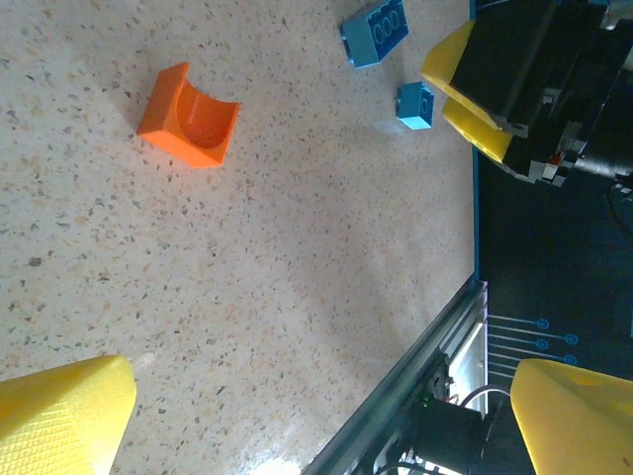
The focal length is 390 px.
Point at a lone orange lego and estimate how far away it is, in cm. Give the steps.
Location: (189, 116)
Edges: (151, 93), (230, 137)
Size in pixels = √((230 − 151)² + (137 − 93)²) = 90 px
Real size ≈ 3.7 cm
Depth = focal length × real size / size in pixels = 390 × 3.7 / 90 = 16.0 cm
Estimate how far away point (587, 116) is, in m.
0.19
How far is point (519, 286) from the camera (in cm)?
61.7
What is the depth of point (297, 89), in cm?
23.8
